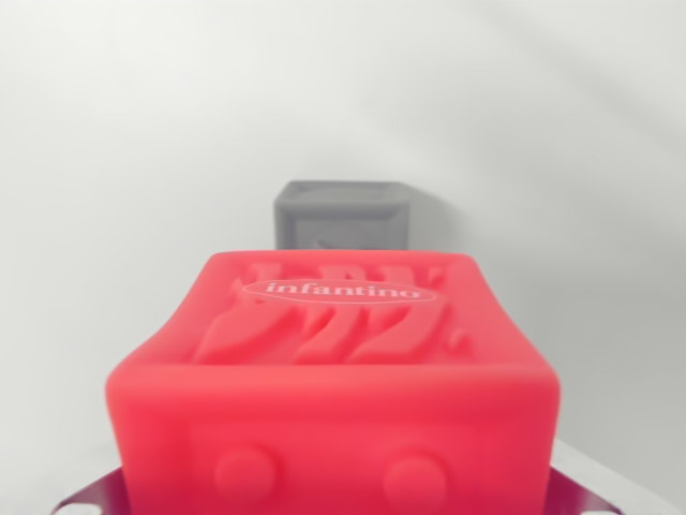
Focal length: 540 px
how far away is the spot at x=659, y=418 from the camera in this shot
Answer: That's 29.5 cm.
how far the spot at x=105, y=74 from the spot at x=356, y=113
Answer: Around 11.5 cm, point to point.
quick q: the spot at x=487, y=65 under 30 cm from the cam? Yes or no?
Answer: Yes.
